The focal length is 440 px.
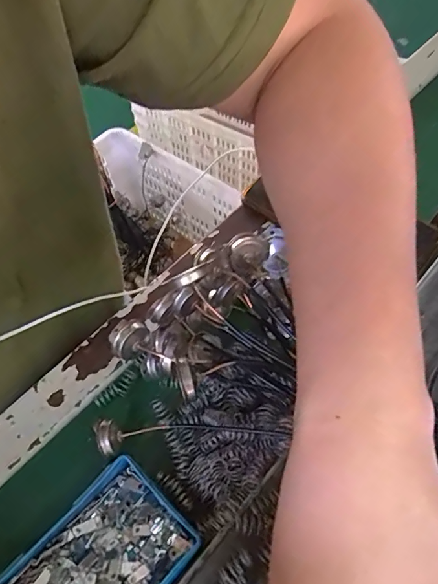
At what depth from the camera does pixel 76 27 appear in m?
0.20

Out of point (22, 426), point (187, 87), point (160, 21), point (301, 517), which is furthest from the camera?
point (22, 426)

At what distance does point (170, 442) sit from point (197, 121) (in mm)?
904

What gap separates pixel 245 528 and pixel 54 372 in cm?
17.3

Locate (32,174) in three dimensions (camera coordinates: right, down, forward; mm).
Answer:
(-105, -66, 247)

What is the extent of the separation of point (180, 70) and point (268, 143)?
0.06 m

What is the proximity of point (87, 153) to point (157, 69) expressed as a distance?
0.07 m

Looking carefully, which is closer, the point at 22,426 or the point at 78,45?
the point at 78,45

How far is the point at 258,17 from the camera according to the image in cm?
20.1

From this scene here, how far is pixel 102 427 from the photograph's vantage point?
0.925ft

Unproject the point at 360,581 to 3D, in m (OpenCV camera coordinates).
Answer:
(0.047, 0.096, 0.145)

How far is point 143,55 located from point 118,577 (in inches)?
11.22

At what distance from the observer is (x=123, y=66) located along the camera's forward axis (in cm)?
22.5

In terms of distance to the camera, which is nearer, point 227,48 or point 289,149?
point 227,48

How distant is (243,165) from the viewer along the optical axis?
3.435 feet

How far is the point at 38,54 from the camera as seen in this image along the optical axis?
202 mm

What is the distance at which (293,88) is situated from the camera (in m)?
0.23

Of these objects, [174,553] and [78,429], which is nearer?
[174,553]

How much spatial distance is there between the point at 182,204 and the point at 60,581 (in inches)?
35.68

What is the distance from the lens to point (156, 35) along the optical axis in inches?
8.14

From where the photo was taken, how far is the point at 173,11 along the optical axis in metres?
0.20

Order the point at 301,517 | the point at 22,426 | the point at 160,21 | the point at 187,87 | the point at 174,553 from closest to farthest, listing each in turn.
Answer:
the point at 301,517 < the point at 160,21 < the point at 187,87 < the point at 174,553 < the point at 22,426

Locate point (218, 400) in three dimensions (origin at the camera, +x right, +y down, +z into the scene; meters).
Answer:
(0.000, 0.074, 0.301)
